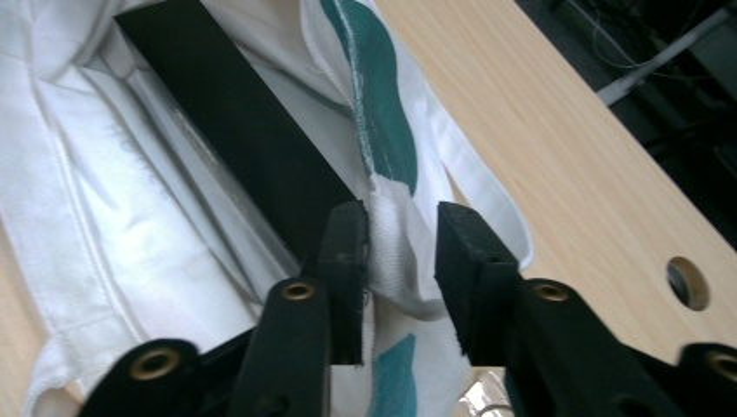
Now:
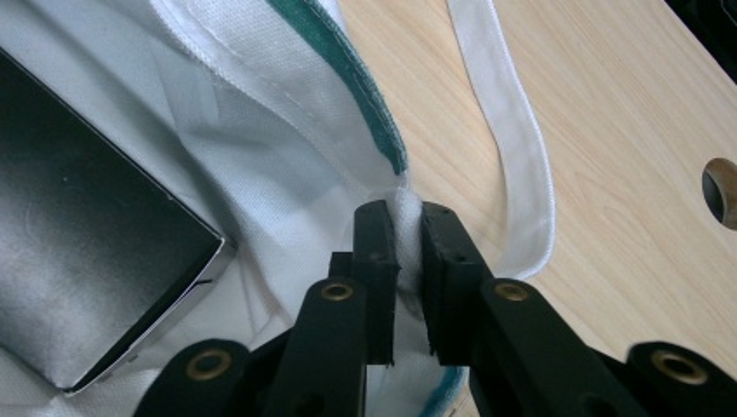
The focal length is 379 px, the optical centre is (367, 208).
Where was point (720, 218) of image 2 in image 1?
[685, 302]
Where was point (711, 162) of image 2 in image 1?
[676, 259]
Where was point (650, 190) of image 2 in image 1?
[625, 268]
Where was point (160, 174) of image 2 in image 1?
hidden
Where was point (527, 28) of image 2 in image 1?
[542, 150]
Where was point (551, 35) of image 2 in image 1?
[558, 156]
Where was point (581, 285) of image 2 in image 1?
hidden
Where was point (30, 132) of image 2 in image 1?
[307, 165]
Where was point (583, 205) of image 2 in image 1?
[574, 269]
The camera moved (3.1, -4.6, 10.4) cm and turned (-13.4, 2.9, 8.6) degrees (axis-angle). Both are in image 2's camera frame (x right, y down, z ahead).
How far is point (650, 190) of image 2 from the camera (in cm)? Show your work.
Same point in image 1: (625, 268)
Lens distortion: small
Without the rotation = (625, 268) rotated by (13.4, -2.9, -8.6) degrees = (598, 142)
Parallax in x = 598 − 650 = -52 px
Pixels from centre = 598 − 367 = 231 px
Depth = (focal length × move right − pixels from centre × move ahead) / parallax = (379 × 3.1 − 231 × 10.4) / (-52) = (1174.9 − 2402.4) / (-52) = -1227.5 / (-52) = 23.6 cm
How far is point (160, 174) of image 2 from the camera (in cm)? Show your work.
Same point in image 1: hidden, so can't triangulate
Estimated depth ≈ 14.1 cm
